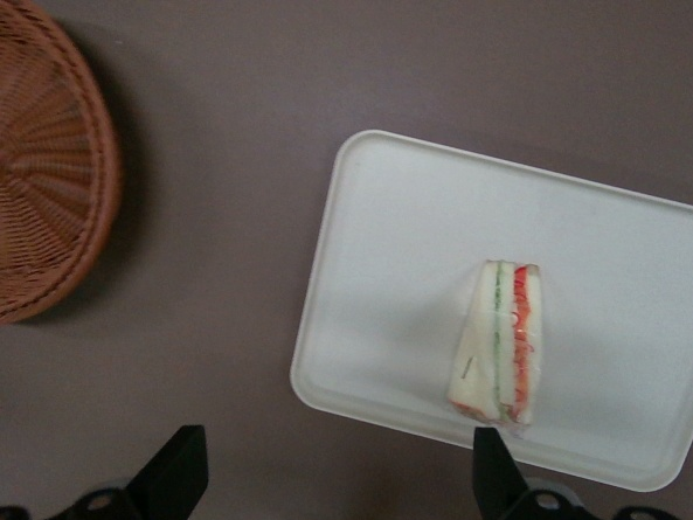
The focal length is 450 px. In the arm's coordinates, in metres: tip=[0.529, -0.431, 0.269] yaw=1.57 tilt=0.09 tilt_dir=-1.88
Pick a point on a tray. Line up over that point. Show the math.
Tray: pixel (386, 282)
Where the gripper would land: (387, 303)
Offset right in the image: about -0.001 m
Offset up in the image: about 0.019 m
Image right, in the arm's axes = (cos(yaw), sin(yaw)) = (cos(1.57), sin(1.57)) = (0.001, 1.000)
Image up, in the arm's axes = (-sin(yaw), cos(yaw)) = (-1.000, 0.001)
Move = offset right * image right + offset up * image up = -0.001 * (0.001, 1.000) + 0.019 * (-1.000, 0.001) = (-0.019, -0.001) m
New position = tip + move = (0.529, -0.431) + (-0.019, -0.001) = (0.510, -0.432) m
Length of the move = sqrt((-0.019)^2 + (-0.001)^2) = 0.019 m
Lined up to begin with (within 0.02 m)? 0.019 < 0.02, so yes
